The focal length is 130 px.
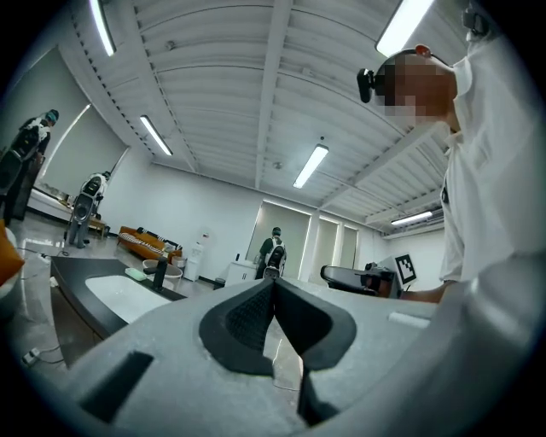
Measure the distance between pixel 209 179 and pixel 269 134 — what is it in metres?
2.554

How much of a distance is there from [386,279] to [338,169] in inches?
103.40

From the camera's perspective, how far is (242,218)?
11.611ft

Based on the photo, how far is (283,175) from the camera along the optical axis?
10.045 feet

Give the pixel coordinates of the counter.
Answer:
[78, 294]

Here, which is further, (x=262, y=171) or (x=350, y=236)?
(x=350, y=236)

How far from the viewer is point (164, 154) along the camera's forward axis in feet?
10.547

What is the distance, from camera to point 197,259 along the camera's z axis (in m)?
2.707

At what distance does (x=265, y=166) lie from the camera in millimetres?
2908

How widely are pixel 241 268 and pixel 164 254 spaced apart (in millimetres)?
1571

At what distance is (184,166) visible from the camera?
3.464m

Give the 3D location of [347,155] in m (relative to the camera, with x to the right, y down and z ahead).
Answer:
(1.308, -1.019, 1.947)

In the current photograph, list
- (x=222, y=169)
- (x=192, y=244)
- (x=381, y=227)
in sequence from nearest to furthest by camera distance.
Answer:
1. (x=192, y=244)
2. (x=222, y=169)
3. (x=381, y=227)

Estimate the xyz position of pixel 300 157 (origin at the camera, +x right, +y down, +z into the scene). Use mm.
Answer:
(541, -1094, 2332)

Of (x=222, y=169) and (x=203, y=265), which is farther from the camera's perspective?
(x=222, y=169)

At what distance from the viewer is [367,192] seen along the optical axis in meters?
2.465

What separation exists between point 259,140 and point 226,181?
2.005 metres

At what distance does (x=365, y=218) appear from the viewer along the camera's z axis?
153.75 inches
